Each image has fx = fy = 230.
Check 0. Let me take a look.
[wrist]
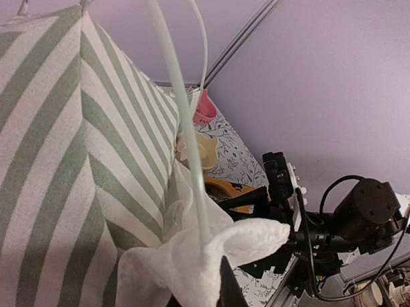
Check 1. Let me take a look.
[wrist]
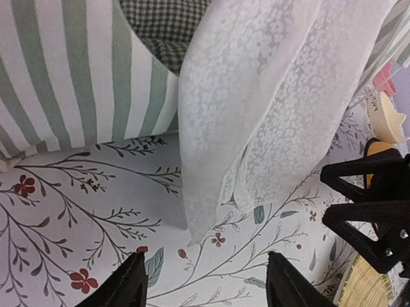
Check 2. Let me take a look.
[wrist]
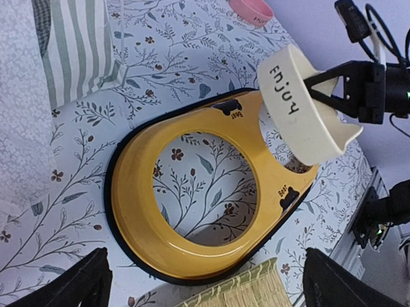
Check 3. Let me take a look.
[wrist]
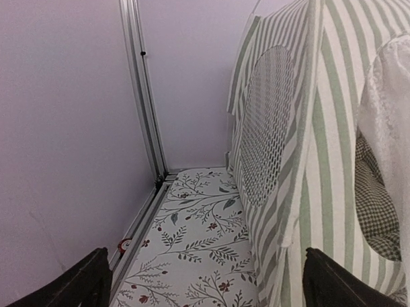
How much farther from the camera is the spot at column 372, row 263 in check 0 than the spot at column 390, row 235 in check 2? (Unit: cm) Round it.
12
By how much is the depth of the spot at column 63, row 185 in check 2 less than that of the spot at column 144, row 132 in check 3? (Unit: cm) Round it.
31
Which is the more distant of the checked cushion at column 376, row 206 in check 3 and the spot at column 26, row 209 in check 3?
checked cushion at column 376, row 206 in check 3
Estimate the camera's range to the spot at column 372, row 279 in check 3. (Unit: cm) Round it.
14
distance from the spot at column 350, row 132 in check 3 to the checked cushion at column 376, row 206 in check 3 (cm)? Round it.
23
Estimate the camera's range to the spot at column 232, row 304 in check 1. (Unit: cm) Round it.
17
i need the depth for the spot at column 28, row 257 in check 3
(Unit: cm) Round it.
19
